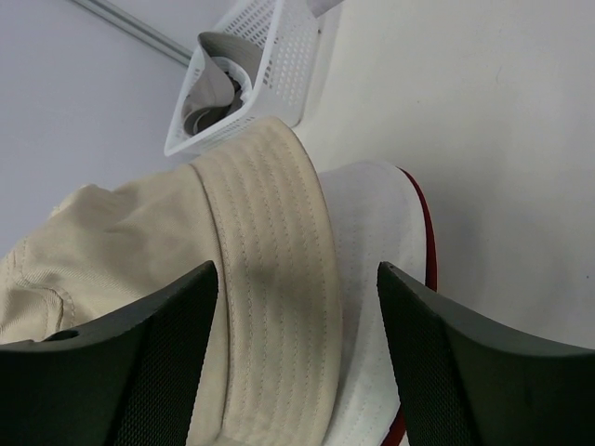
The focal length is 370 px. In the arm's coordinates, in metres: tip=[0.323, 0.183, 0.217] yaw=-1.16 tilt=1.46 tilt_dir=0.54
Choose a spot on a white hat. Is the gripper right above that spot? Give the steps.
White hat: at (372, 242)
Spot straight below the gripper: (314, 271)
Gap right in the image ≈ 0.008 m
Gap up in the image ≈ 0.021 m
Image right, in the arm's axes = (cos(yaw), sin(yaw)) = (cos(-1.16), sin(-1.16)) = (0.399, -0.917)
Image up, in the arm's axes = (-sin(yaw), cos(yaw)) = (0.917, 0.399)
Move = gap right · image right + gap up · image up = 0.008 · (0.399, -0.917) + 0.021 · (0.917, 0.399) = (0.022, 0.001) m
Goal = tip + move = (0.323, 0.183) + (0.022, 0.001) = (0.345, 0.184) m
Distance to move = √(0.022² + 0.001²) = 0.022 m
Lined up (within 0.02 m)? 0.022 ≥ 0.02, so no
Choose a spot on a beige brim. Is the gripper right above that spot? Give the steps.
Beige brim: at (265, 269)
Spot straight below the gripper: (314, 271)
Gap right in the image ≈ -0.012 m
Gap up in the image ≈ 0.000 m
Image right, in the arm's axes = (cos(yaw), sin(yaw)) = (cos(-1.16), sin(-1.16)) = (0.399, -0.917)
Image up, in the arm's axes = (-sin(yaw), cos(yaw)) = (0.917, 0.399)
Move = gap right · image right + gap up · image up = -0.012 · (0.399, -0.917) + 0.000 · (0.917, 0.399) = (-0.005, 0.011) m
Goal = tip + move = (0.323, 0.183) + (-0.005, 0.011) = (0.318, 0.194) m
Distance to move = √((-0.005)² + 0.011²) = 0.012 m
Lined up (within 0.02 m)? 0.012 < 0.02, so yes
